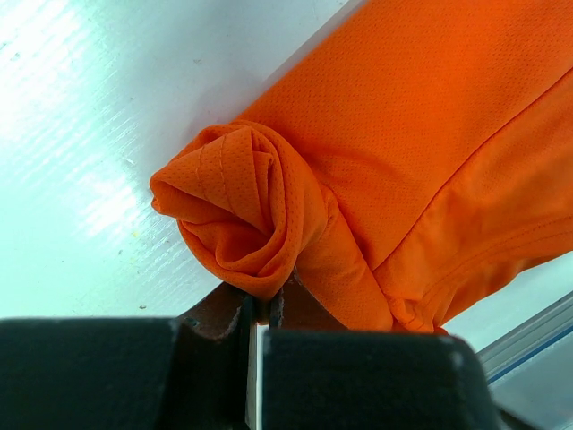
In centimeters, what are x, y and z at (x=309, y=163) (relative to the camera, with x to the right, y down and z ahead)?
(1.0, -2.1, 13.8)

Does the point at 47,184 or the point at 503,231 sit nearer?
the point at 47,184

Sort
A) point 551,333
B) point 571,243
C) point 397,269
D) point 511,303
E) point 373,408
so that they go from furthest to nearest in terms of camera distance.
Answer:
point 551,333, point 511,303, point 571,243, point 397,269, point 373,408

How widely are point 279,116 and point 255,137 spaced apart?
0.021 meters

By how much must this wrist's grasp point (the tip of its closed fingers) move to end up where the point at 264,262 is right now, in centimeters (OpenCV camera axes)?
(0.0, -0.4, -4.0)

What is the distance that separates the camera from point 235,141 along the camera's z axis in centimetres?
10.6

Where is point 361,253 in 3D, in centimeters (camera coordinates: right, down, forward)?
(3.6, 1.7, 16.5)

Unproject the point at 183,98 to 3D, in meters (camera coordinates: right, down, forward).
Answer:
(-0.034, -0.040, 0.118)

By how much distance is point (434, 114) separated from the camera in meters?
0.140

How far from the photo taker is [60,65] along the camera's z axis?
0.102 metres

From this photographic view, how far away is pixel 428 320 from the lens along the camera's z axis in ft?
0.697

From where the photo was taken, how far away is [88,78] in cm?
10.6

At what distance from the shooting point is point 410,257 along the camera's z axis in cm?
17.5

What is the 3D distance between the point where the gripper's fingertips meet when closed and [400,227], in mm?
62

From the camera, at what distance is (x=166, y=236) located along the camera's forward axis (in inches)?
5.81

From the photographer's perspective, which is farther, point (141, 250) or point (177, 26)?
point (141, 250)

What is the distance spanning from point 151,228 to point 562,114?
186 mm

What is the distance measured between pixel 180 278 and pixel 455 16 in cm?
15.4

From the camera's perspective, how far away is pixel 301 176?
11.5cm

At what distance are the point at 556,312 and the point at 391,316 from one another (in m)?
0.242

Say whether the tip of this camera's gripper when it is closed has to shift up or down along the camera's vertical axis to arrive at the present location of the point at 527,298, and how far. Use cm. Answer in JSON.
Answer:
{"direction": "down", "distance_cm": 5.1}

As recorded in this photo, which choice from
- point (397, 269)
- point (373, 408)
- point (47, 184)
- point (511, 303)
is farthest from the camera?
point (511, 303)

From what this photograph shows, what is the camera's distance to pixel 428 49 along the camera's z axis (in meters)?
0.127

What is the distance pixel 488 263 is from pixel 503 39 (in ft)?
0.419

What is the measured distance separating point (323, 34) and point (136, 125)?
0.233 feet

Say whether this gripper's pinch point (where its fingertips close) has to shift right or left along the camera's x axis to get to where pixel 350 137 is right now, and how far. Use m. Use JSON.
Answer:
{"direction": "right", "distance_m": 0.031}

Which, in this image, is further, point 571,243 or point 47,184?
point 571,243
